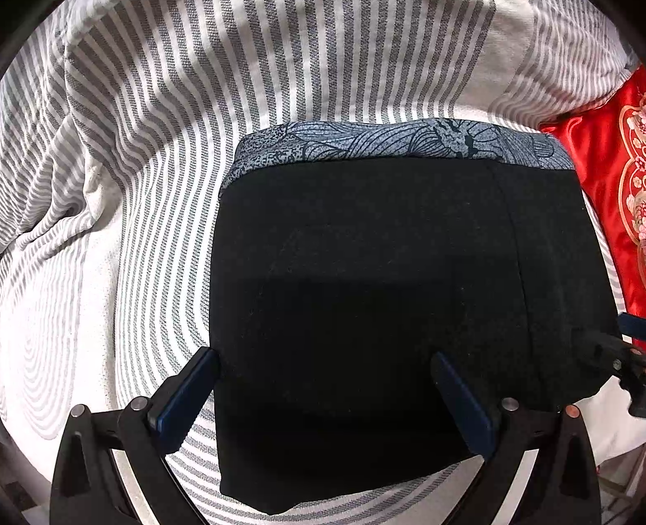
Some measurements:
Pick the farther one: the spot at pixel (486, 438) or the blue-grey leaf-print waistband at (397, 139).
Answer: the blue-grey leaf-print waistband at (397, 139)
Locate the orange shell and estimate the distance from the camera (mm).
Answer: not in this picture
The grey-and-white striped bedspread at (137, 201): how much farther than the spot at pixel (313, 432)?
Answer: roughly 145 millimeters
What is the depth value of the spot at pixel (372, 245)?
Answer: roughly 106 millimeters
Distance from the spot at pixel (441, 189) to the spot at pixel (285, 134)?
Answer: roughly 84 millimeters
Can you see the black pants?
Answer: yes
